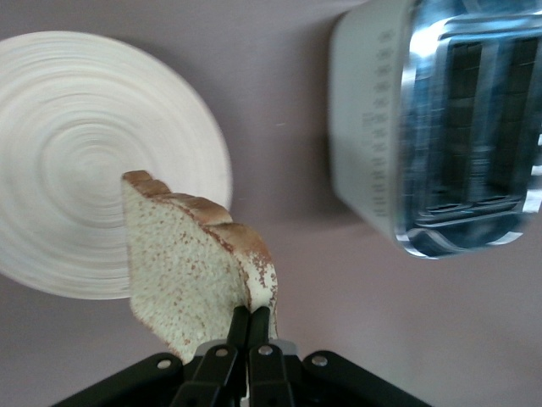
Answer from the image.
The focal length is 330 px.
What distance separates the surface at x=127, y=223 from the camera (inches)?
8.4 in, roughly.
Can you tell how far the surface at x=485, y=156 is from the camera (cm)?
Close to 29.0 cm.
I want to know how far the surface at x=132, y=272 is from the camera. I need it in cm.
Somewhere near 21.3 cm.
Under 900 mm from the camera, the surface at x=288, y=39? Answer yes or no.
yes
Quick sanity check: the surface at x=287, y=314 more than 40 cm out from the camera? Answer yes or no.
yes
